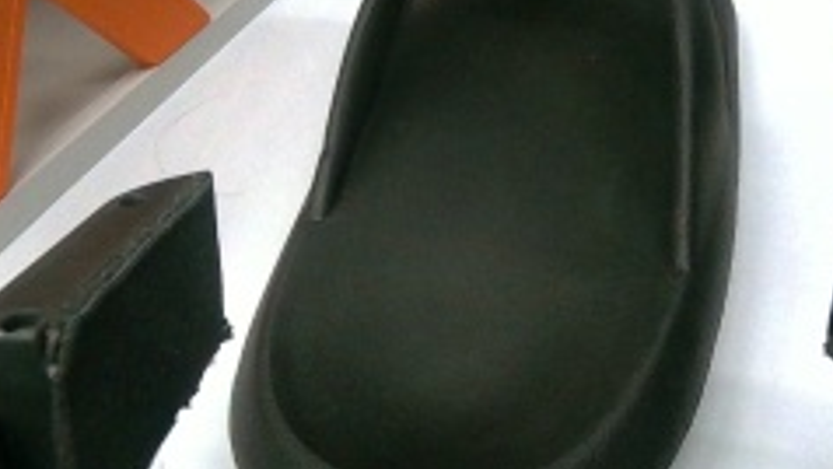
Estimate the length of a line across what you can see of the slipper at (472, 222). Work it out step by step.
True span ≈ 9.2 cm
Opposite edges: (320, 171), (718, 306)
Span in the image = √((718 − 320)² + (306 − 171)²) = 420 px
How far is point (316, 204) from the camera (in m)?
0.176
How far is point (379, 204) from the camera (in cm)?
18.0
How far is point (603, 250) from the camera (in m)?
0.164
